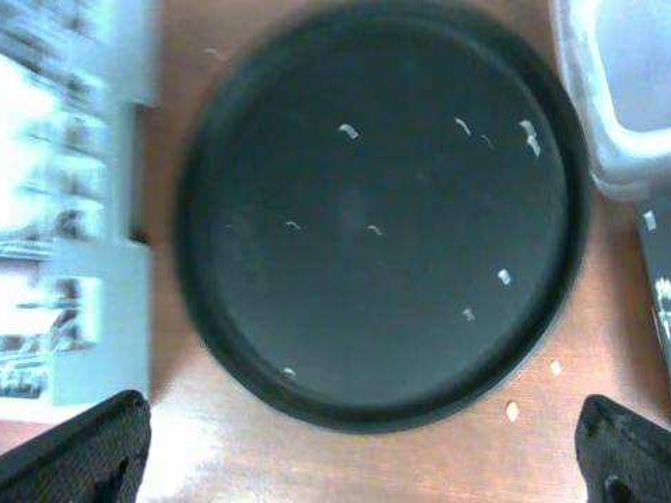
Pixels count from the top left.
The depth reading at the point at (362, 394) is 36.8 cm.
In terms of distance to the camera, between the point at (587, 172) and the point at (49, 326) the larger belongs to the point at (49, 326).
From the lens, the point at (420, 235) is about 36.0 cm away.
